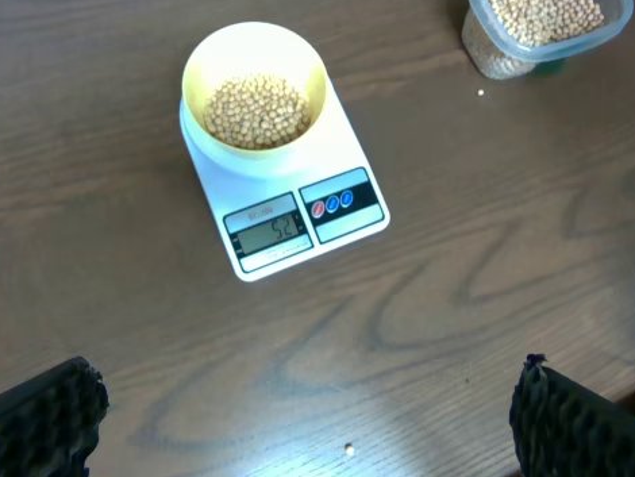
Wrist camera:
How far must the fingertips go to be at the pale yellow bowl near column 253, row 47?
roughly 350 mm
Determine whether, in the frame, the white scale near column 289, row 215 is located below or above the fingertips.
above
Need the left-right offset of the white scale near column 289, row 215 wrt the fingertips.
21 mm to the left
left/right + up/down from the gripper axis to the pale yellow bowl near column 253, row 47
52 mm to the left, then 51 mm up
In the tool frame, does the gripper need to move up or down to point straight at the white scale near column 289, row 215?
down
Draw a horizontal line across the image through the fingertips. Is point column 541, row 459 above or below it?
below
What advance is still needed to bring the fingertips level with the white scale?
roughly 294 mm
